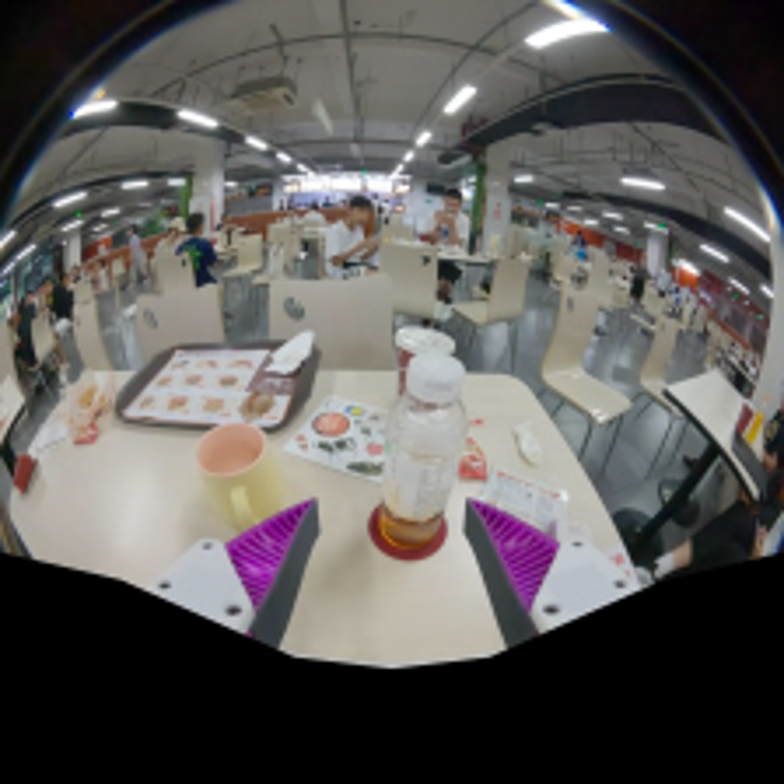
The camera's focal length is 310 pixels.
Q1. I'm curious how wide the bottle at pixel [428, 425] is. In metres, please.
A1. 0.057 metres.

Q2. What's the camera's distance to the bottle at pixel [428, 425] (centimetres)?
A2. 21.5 centimetres.

